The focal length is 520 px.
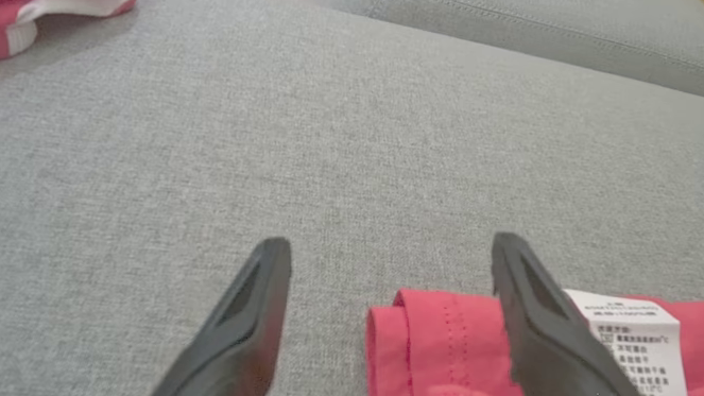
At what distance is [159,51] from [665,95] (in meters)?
0.35

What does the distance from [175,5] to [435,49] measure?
160 mm

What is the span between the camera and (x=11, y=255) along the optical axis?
0.17m

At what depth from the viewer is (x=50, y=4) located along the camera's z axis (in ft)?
0.78

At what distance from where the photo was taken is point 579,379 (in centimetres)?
6.9

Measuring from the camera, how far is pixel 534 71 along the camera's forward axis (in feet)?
1.14

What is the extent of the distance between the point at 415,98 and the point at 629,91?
0.623 feet

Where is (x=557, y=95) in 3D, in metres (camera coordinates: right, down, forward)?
(0.132, -0.066, 0.326)

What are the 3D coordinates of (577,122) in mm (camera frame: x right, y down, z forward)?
(133, -45, 299)

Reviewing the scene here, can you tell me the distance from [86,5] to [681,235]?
1.012ft

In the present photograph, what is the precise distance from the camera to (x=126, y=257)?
17.2 centimetres

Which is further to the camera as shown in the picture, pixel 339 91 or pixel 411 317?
pixel 339 91

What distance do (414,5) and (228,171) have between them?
16.33 inches

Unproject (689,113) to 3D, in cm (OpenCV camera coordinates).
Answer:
(24.7, -6.3, 36.1)

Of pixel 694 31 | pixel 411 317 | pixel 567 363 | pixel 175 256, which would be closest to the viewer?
pixel 567 363

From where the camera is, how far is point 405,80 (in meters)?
0.29

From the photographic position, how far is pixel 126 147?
0.680 ft

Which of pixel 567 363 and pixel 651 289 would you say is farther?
pixel 651 289

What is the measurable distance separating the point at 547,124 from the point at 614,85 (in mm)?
120

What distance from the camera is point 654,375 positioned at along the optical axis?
0.14 metres

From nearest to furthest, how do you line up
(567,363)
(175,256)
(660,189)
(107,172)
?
(567,363) → (175,256) → (107,172) → (660,189)

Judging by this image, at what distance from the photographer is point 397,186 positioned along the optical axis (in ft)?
0.72
